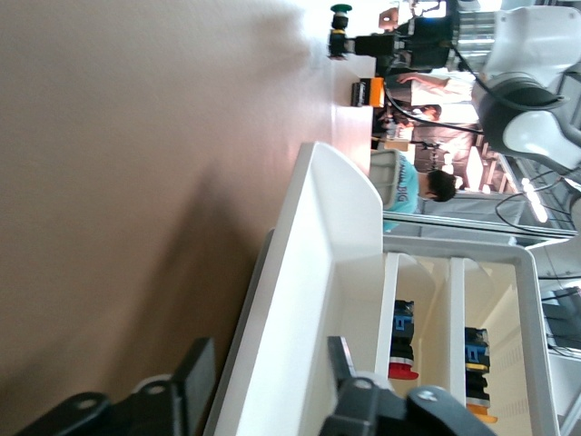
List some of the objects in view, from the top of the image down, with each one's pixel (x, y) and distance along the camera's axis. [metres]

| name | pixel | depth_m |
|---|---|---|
| white plastic bin | [321, 274] | 0.360 |
| white plastic bin | [453, 286] | 0.355 |

